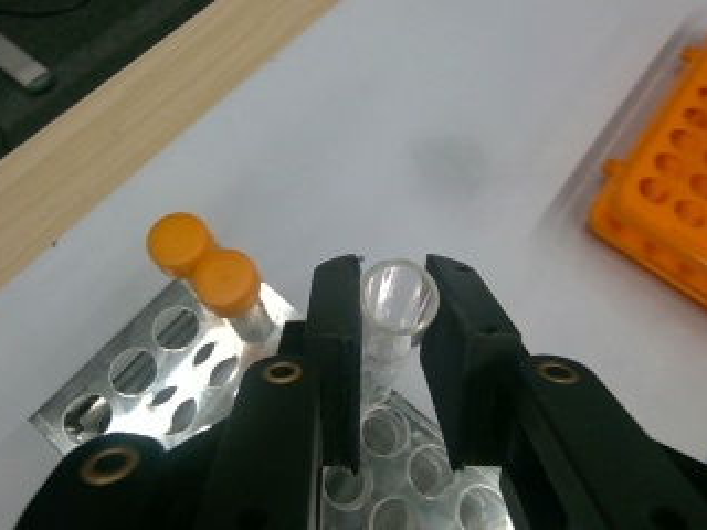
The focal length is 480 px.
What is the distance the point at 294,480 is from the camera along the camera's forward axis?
5.2 cm

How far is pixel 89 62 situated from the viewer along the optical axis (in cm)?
119.2

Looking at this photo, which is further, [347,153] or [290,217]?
[347,153]

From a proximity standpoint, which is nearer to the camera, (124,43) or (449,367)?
(449,367)

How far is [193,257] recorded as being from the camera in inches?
6.20

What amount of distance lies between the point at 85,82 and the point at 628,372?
1.320 m

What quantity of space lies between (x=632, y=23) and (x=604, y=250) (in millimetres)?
218

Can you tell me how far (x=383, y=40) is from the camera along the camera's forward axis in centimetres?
37.1

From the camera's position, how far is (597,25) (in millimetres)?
390

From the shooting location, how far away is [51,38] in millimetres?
1213

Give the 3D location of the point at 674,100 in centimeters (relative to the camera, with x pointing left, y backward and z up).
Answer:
(-20.1, -30.1, 10.3)

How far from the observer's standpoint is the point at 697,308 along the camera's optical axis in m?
0.298

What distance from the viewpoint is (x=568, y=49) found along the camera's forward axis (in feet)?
1.241

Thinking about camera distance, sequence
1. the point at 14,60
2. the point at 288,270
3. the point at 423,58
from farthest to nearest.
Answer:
the point at 14,60
the point at 423,58
the point at 288,270

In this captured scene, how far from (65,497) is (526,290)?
0.282 m

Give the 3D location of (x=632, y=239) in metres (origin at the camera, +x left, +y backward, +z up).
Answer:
(-0.167, -0.288, 0.015)

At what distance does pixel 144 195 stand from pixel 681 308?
13.62 inches
